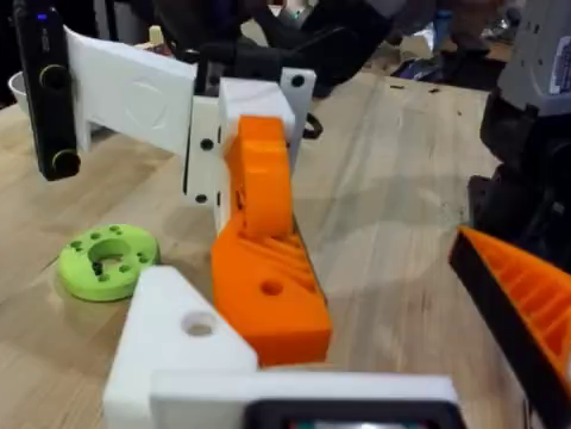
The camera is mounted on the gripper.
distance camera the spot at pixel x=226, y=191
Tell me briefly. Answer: The depth of the spot at pixel x=226, y=191 is 0.212 metres.
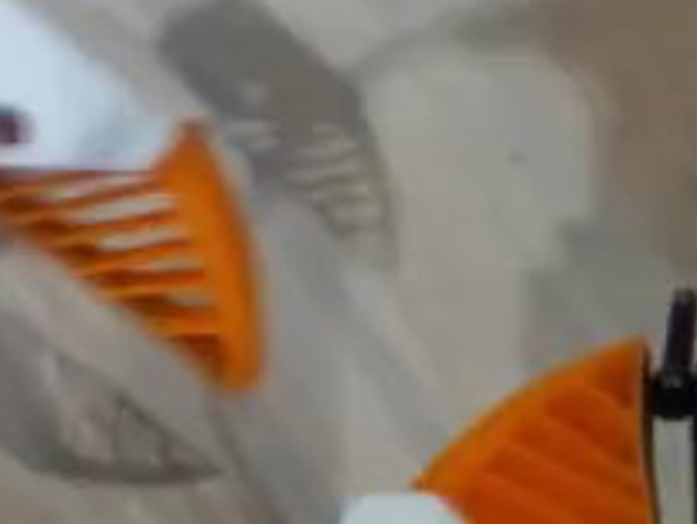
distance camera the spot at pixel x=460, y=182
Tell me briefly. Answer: The depth of the spot at pixel x=460, y=182 is 0.435 metres.
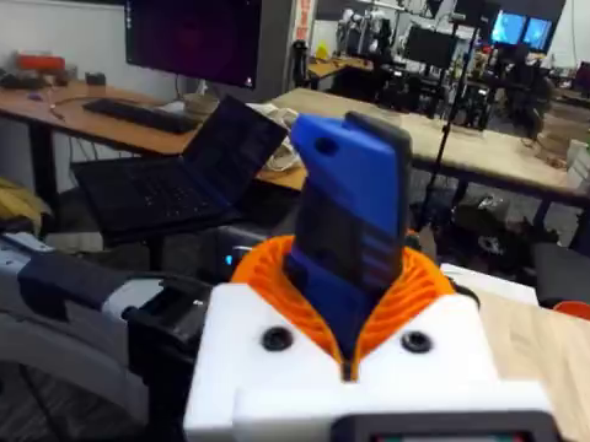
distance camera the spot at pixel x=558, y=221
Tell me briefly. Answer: The depth of the spot at pixel x=558, y=221 is 3.039 metres.
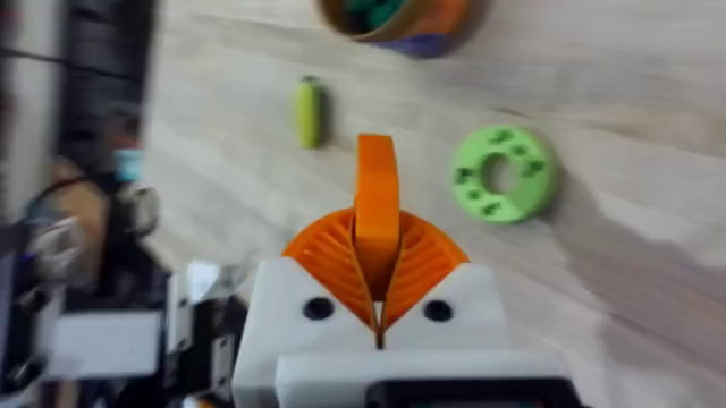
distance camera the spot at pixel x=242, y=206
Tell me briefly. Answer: The depth of the spot at pixel x=242, y=206 is 0.654 metres.
